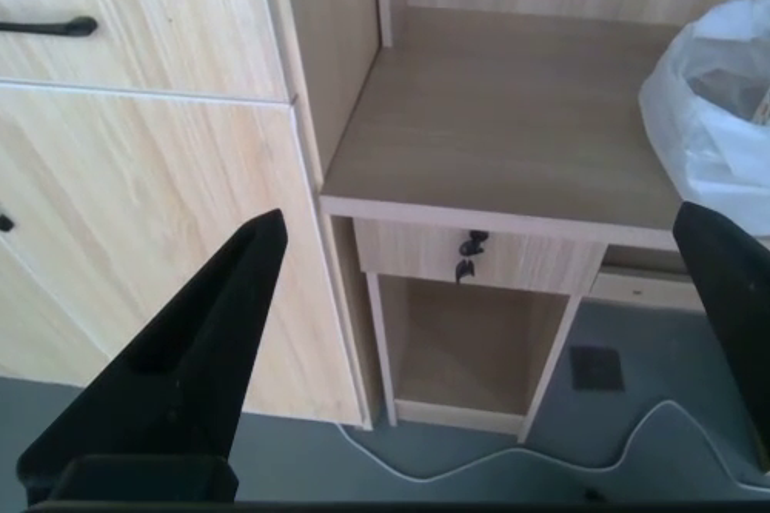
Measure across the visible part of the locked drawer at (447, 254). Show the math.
Real size: about 27.3 cm
Opposite edges: (358, 245), (597, 269)
Size in the image = sqrt((597 - 358)^2 + (269 - 245)^2) = 240 px
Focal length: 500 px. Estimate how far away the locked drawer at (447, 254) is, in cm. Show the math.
Distance = focal length * real size / size in the image = 500 * 27.3 / 240 = 56.9 cm
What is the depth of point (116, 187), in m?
0.530
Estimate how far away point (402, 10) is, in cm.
73.5
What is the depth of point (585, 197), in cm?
51.7
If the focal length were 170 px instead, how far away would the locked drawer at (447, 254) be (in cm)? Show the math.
Distance = focal length * real size / size in the image = 170 * 27.3 / 240 = 19.3 cm
